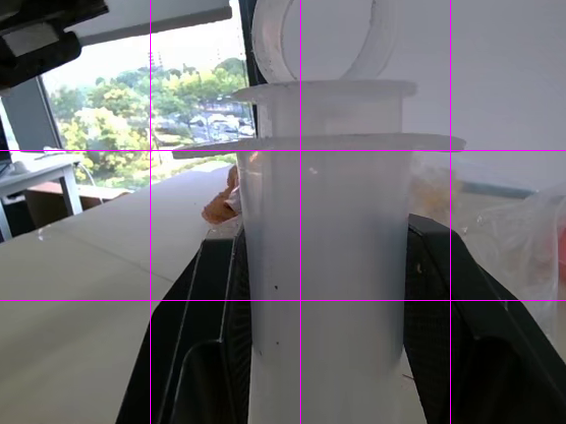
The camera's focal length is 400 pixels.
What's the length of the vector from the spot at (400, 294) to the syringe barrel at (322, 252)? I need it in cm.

1.9 centimeters

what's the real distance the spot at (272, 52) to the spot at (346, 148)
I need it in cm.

2.7 centimeters

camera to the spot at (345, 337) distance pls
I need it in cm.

8.1 centimeters

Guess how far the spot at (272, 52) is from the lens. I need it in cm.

8.2 centimeters

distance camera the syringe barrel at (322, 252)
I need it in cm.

7.8 centimeters

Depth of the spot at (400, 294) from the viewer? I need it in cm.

8.2 centimeters

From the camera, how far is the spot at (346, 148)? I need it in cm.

7.3 centimeters

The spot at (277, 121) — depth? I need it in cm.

7.9 centimeters

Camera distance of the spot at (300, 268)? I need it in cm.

7.9 centimeters

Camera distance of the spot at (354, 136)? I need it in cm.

7.3 centimeters

